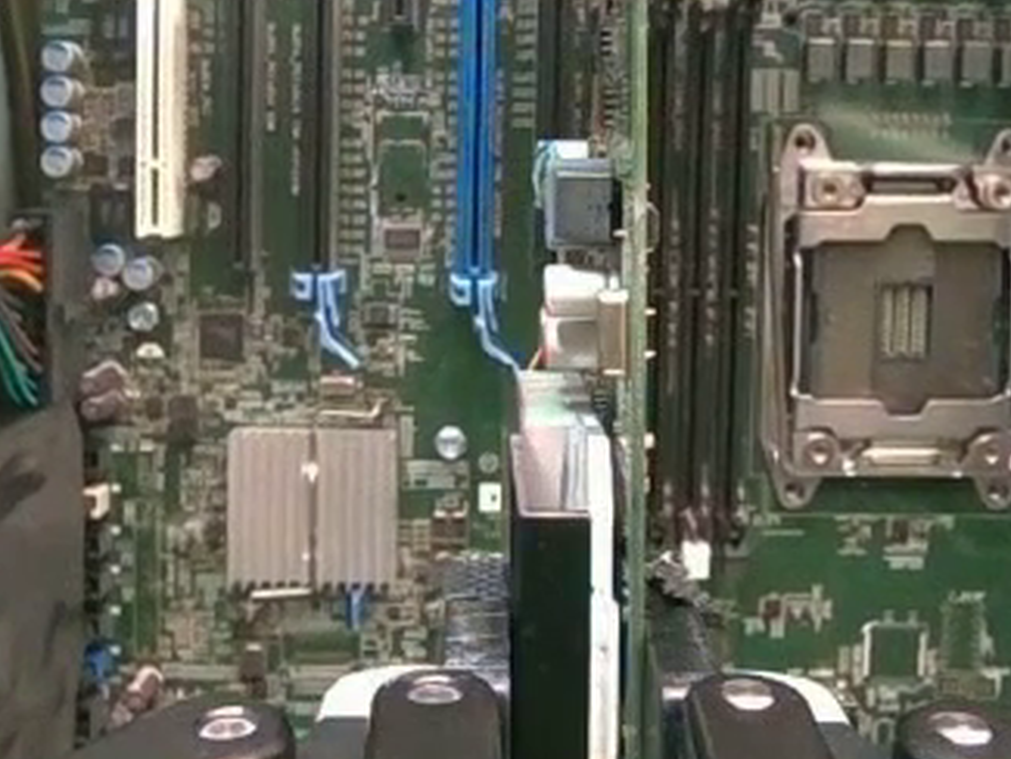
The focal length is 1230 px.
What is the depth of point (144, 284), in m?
0.321
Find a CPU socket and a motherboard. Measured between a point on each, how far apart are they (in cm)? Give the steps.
CPU socket: at (897, 265), depth ≈ 32.8 cm
Motherboard: at (931, 17), depth ≈ 32.6 cm
Difference across the image ≈ 6.7 cm
Depth difference = 32.8 - 32.6 = 0.2 cm
Distance = √(difference across the image² + depth difference²) = √(6.7² + 0.2²) = 6.7 cm
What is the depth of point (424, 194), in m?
0.328
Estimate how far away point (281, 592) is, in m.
0.326
